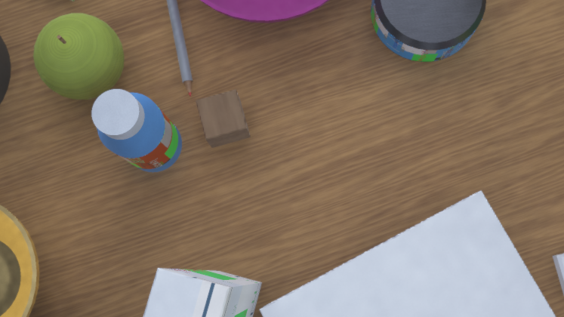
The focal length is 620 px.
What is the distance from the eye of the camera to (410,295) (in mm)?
407

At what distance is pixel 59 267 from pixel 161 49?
188mm

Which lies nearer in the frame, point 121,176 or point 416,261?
point 416,261

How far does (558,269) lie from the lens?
44.9 cm

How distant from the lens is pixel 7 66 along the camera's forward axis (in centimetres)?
49.7

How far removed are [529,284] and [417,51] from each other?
18.6 cm

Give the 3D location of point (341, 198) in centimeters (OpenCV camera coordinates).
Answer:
(4.6, 3.1, 47.1)

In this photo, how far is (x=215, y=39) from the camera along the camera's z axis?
19.67 inches

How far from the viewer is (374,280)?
41.0 centimetres

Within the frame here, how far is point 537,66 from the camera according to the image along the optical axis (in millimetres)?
484

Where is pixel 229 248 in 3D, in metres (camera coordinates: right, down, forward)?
(-0.039, 0.068, 0.468)

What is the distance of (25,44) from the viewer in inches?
19.92

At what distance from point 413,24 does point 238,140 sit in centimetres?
15.9

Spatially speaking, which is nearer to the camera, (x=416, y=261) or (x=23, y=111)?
(x=416, y=261)

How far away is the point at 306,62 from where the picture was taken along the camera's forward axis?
1.617 ft

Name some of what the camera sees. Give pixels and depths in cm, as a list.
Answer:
- box (198, 310): 27.2 cm
- cube (223, 118): 45.5 cm
- can (427, 10): 46.0 cm
- bottle (137, 130): 39.5 cm

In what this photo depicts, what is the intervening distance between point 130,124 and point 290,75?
152mm
